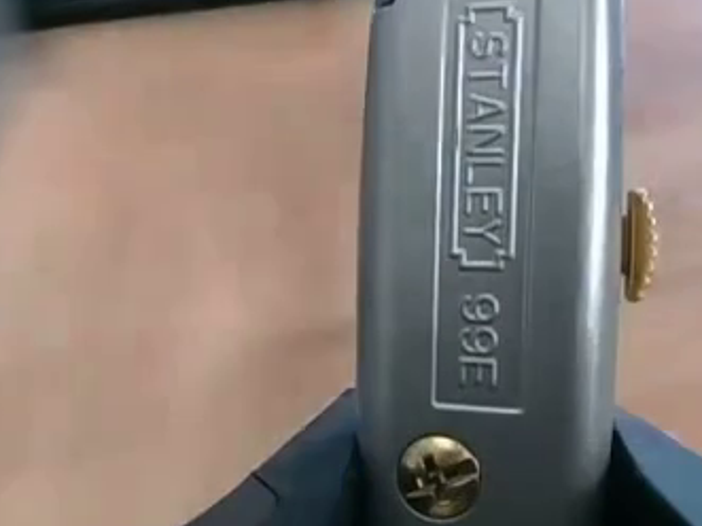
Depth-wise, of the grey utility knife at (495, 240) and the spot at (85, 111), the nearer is the grey utility knife at (495, 240).
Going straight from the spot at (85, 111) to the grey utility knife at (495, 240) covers 56.4 centimetres.
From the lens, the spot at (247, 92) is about 57.4 centimetres away.
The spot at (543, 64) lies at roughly 7.6 centimetres from the camera.
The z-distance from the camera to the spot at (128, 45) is 63.4 centimetres.
